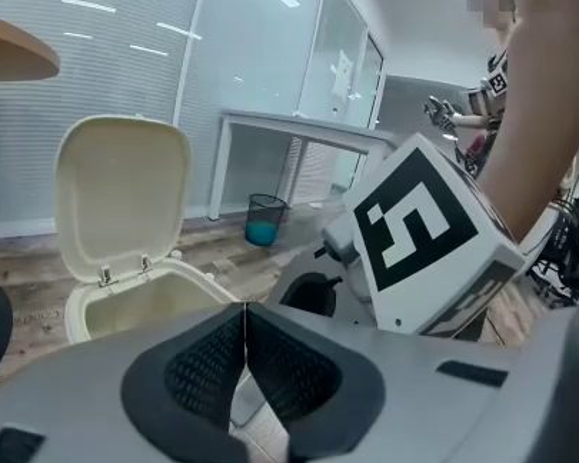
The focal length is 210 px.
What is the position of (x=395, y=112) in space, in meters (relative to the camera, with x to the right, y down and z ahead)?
(2.006, -2.082, 3.497)

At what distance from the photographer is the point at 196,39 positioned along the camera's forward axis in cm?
81.8

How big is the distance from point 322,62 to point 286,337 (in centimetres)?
228.8

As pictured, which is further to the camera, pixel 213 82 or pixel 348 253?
pixel 213 82

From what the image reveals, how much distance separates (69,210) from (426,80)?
13.841 ft

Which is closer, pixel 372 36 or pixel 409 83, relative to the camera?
pixel 372 36

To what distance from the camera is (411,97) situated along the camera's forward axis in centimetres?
325.2

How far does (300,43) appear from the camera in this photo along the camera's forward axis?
1.39 m

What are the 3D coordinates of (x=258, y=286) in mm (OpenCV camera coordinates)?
(-137, 251, 969)

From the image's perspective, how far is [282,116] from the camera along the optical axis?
0.92 metres

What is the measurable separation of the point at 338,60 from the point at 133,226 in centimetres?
248.5

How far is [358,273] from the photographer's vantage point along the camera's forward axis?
142mm

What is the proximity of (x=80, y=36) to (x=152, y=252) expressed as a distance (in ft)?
3.48

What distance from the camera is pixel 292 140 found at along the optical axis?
5.917 feet

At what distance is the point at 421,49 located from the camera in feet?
8.32

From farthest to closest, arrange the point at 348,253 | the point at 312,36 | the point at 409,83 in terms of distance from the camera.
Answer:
the point at 409,83
the point at 312,36
the point at 348,253

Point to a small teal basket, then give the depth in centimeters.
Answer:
(266, 217), 128.6 centimeters

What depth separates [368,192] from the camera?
0.13m
